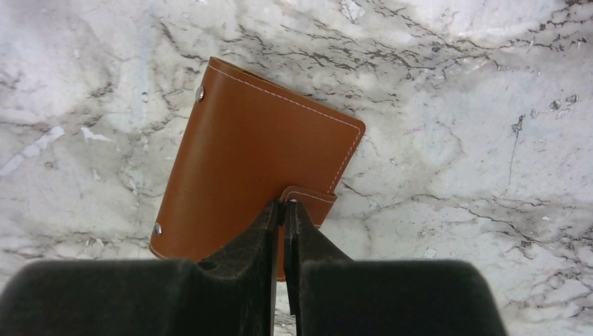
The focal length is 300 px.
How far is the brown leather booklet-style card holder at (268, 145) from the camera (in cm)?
14.8
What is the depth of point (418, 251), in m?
0.181
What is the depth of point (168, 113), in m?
0.165
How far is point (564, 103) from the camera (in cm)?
14.3
